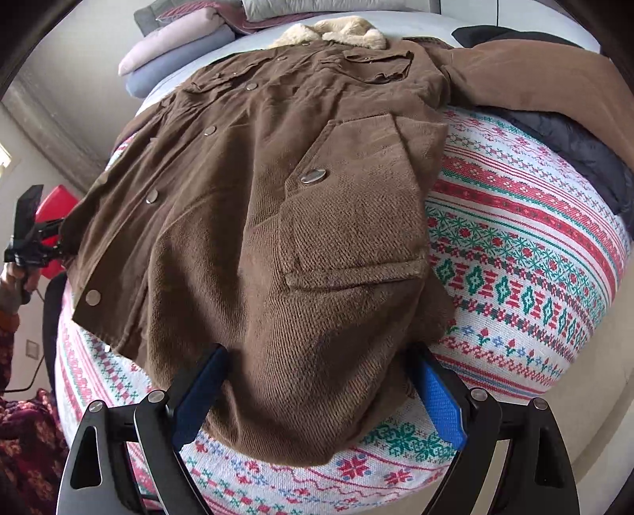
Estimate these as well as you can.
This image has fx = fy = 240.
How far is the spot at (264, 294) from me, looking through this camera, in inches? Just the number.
4.0
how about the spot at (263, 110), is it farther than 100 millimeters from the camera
Yes.
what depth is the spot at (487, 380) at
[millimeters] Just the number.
108
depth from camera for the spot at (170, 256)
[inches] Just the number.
5.4
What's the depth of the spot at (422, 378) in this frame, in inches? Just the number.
3.6
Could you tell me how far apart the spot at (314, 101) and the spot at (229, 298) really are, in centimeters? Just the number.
19.3
